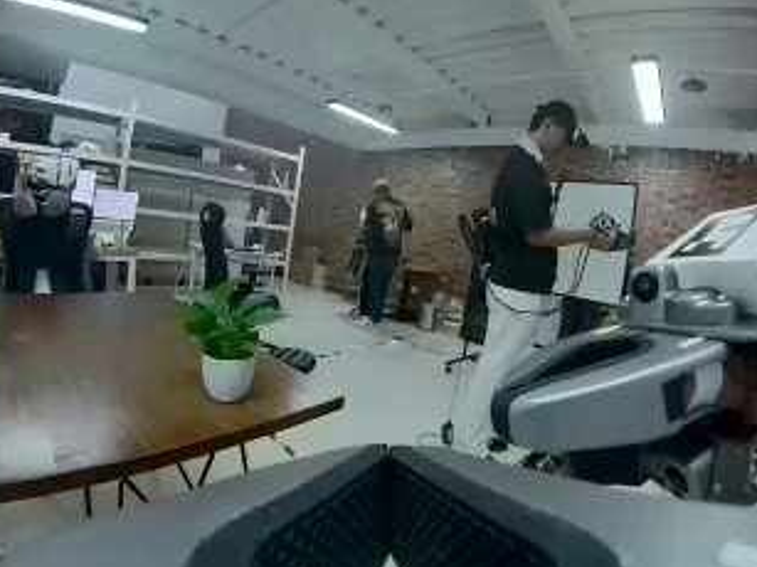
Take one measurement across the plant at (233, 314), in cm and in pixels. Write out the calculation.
Physical size ≈ 14.1 cm
Endpoints: (200, 348), (255, 294)
Size in the image = √((255 − 200)² + (348 − 294)²) = 77 px
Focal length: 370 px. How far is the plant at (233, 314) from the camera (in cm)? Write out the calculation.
Depth = focal length × physical size ÷ size in the image = 370 × 14.1 ÷ 77 = 67.8 cm
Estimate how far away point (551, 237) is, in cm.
160.0
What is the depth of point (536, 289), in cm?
169.7
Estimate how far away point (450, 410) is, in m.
2.457
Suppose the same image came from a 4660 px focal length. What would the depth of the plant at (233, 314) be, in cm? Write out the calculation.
Depth = focal length × physical size ÷ size in the image = 4660 × 14.1 ÷ 77 = 853.3 cm
